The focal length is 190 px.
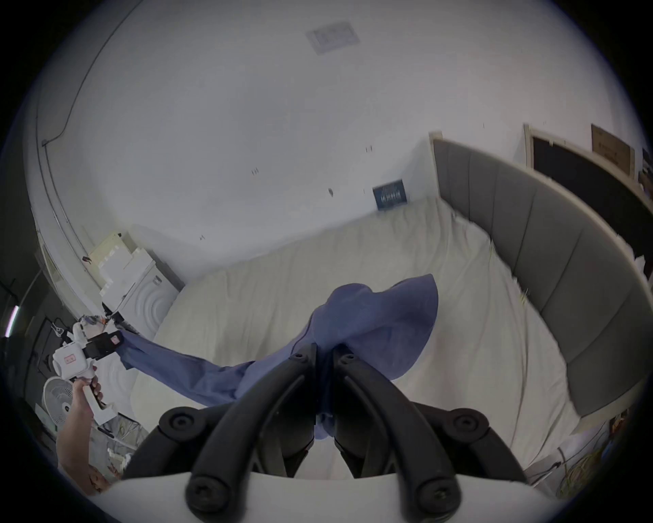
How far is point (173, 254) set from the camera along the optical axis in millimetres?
1317

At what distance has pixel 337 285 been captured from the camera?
70.4 cm

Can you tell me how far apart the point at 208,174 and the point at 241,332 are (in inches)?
36.12

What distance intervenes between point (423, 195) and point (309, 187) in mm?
666

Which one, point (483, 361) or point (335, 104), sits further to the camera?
point (335, 104)

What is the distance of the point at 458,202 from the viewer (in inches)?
26.86

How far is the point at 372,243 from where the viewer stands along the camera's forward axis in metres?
0.813

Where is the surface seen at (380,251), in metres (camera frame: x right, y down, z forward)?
(0.215, -0.041, 0.748)

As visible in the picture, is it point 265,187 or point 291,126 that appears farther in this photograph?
point 265,187

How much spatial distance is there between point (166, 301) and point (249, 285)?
1.036 metres

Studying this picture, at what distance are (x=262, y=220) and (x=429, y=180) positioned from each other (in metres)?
1.024

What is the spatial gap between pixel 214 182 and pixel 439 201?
1.242 m

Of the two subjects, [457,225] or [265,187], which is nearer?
[457,225]

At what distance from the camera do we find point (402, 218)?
864 mm

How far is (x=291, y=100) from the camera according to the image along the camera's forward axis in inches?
28.26

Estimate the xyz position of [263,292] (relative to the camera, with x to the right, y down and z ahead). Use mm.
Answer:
(-292, 144, 853)

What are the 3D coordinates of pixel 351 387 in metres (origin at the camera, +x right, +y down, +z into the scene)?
(0.010, 0.052, 0.069)

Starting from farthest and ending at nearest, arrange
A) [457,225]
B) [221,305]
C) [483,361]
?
1. [221,305]
2. [457,225]
3. [483,361]

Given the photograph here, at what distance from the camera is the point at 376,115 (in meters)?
0.757

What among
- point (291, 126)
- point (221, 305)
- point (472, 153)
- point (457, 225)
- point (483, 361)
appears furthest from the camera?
point (221, 305)

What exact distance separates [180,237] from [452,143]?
1.795 m

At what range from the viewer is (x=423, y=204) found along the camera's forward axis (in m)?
0.869

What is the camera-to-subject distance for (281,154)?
0.894 metres
